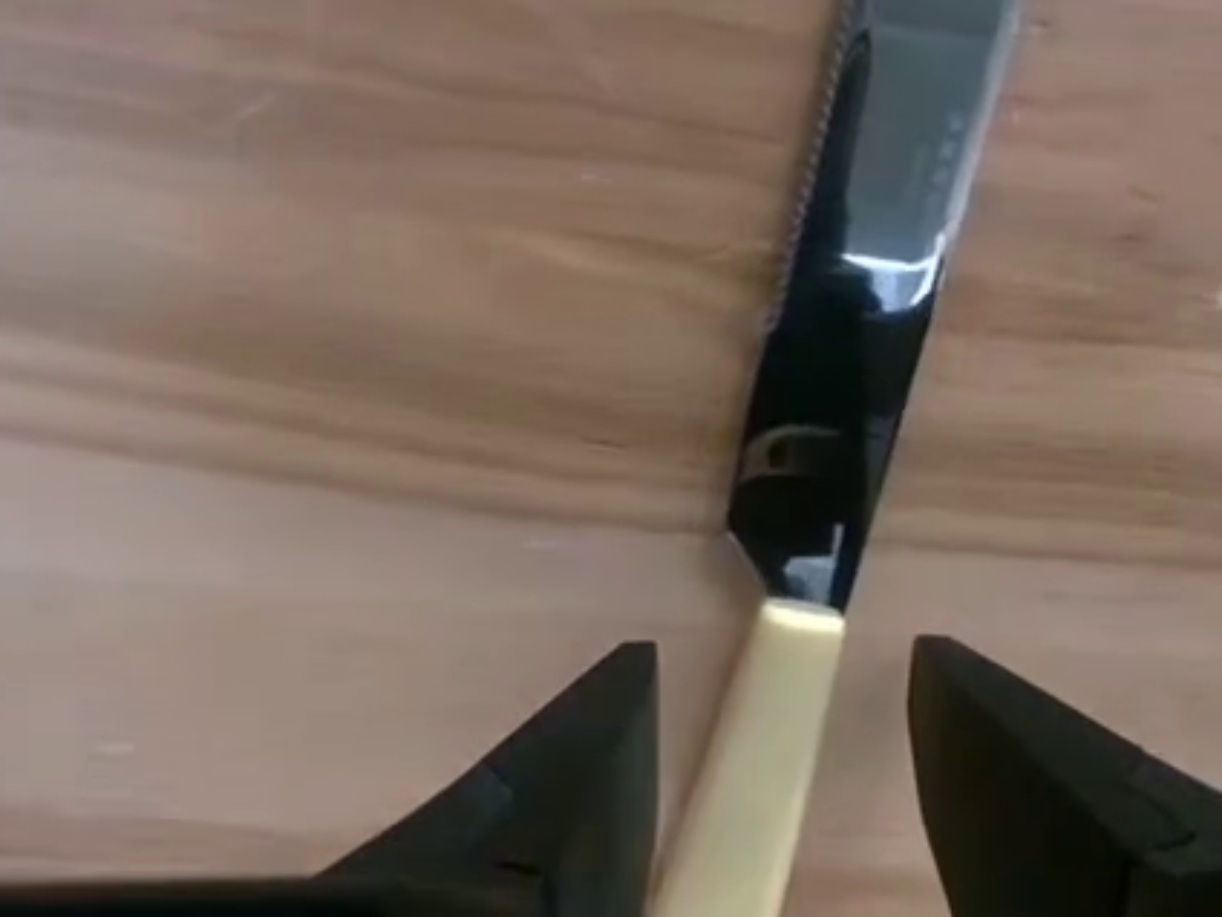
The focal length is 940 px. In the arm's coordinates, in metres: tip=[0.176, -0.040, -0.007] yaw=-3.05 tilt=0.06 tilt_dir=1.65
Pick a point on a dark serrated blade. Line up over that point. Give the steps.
Dark serrated blade: pixel (920, 47)
Going straight down, the gripper lands at: (775, 656)
Offset right in the picture ≈ 0.012 m
Offset up in the picture ≈ 0.066 m
Picture right, in the arm's axes = (cos(yaw), sin(yaw)) = (cos(-3.05), sin(-3.05)) = (-0.996, -0.091)
Picture up, in the arm's axes = (-sin(yaw), cos(yaw)) = (0.091, -0.996)
Move = offset right · picture right + offset up · picture up = 0.012 · (-0.996, -0.091) + 0.066 · (0.091, -0.996) = (-0.006, -0.067) m
Target = tip + move = (0.176, -0.040) + (-0.006, -0.067) = (0.170, -0.107) m
Distance to move = √((-0.006)² + (-0.067)²) = 0.067 m
Lined up before the move (within 0.02 m)? 0.067 ≥ 0.02, so no
